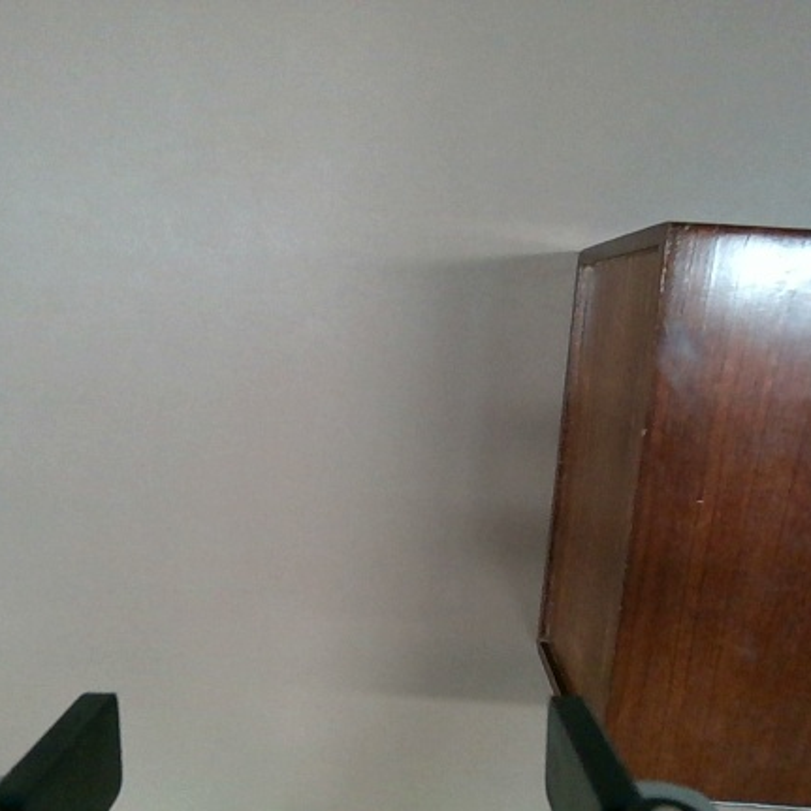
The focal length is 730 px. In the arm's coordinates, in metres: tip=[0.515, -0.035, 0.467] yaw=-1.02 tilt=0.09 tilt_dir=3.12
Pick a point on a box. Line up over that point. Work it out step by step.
Box: pixel (787, 527)
Spot straight below the gripper: (391, 444)
Gap right in the image ≈ 0.232 m
Gap up in the image ≈ -0.023 m
Image right, in the arm's axes = (cos(yaw), sin(yaw)) = (cos(-1.02), sin(-1.02)) = (0.523, -0.852)
Image up, in the arm's axes = (-sin(yaw), cos(yaw)) = (0.852, 0.523)
Move = gap right × image right + gap up × image up = 0.232 × (0.523, -0.852) + (-0.023) × (0.852, 0.523) = (0.102, -0.210) m
Target = tip + move = (0.515, -0.035) + (0.102, -0.210) = (0.617, -0.245) m
Distance to move = √(0.102² + (-0.210)²) = 0.233 m
Lined up before moving (within 0.02 m)? 0.233 ≥ 0.02, so no
